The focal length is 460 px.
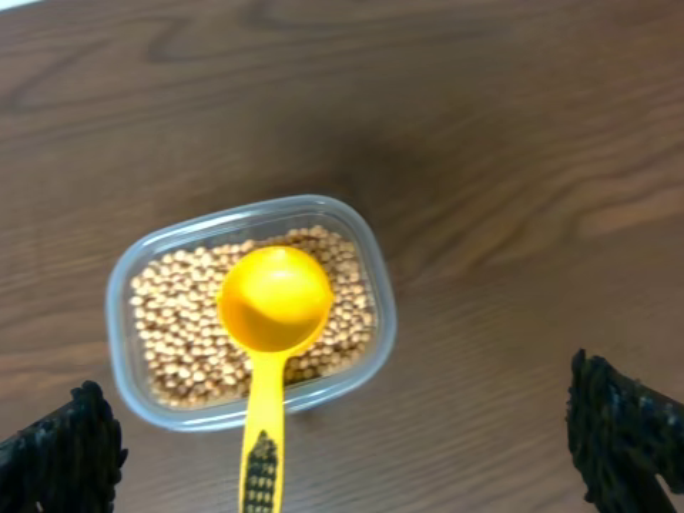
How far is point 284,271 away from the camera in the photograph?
274 millimetres

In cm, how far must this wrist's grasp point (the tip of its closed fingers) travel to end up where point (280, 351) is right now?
15.8

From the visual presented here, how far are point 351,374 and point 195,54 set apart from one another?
1.020 feet

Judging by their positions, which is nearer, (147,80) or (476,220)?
(476,220)

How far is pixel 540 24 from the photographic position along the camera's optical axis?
1.330 feet

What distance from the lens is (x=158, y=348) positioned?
27.2 centimetres

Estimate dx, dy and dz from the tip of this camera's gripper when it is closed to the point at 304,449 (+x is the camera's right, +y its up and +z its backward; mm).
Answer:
(-22, -94, -212)

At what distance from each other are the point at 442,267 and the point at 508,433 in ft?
0.394

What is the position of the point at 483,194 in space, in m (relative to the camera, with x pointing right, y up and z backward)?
(0.109, 0.048, -0.359)

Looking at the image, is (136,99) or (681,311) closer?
(681,311)

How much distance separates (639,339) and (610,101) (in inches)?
7.63

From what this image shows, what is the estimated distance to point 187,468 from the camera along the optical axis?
30.4 centimetres

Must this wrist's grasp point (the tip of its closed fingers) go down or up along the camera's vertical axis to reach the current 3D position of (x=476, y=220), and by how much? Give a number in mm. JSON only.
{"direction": "up", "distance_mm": 62}

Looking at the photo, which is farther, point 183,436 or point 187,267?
point 183,436

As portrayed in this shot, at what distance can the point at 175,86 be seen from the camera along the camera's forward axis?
389 mm

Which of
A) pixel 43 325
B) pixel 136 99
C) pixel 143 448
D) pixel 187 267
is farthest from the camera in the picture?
pixel 136 99

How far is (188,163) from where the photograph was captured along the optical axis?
0.368m

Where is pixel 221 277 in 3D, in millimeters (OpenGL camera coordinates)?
(-76, -13, -288)

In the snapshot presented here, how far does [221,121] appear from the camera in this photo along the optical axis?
1.242 feet

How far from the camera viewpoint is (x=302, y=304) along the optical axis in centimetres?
27.1

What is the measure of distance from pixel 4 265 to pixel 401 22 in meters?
0.383

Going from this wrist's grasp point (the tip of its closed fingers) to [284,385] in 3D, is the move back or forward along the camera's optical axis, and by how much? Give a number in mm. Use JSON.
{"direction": "forward", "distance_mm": 171}

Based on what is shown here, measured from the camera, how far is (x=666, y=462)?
6.6 cm

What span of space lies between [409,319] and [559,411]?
0.115 metres

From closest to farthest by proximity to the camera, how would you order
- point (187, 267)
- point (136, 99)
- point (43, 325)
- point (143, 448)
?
1. point (187, 267)
2. point (143, 448)
3. point (43, 325)
4. point (136, 99)

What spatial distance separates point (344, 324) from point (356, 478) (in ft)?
0.343

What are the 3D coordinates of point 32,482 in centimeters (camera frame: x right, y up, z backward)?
(-4.9, -3.5, -7.0)
